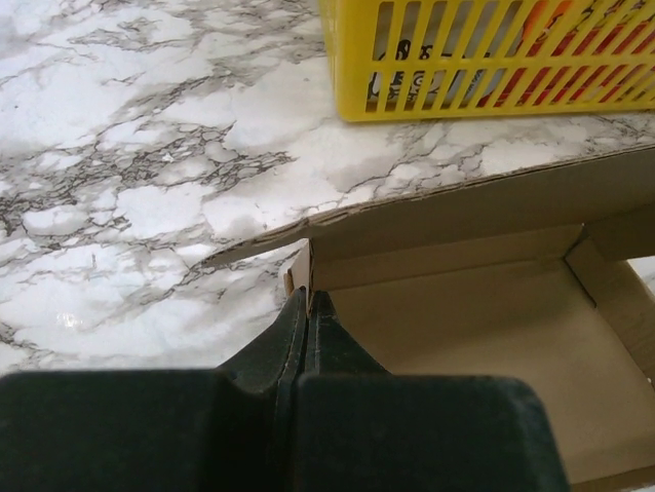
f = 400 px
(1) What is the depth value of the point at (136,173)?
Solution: Depth: 283 mm.
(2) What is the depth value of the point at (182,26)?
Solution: Depth: 351 mm.
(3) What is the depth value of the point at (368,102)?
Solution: Depth: 287 mm.
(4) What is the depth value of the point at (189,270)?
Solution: Depth: 255 mm.
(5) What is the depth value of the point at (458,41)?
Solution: Depth: 241 mm.
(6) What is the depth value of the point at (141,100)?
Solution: Depth: 312 mm.
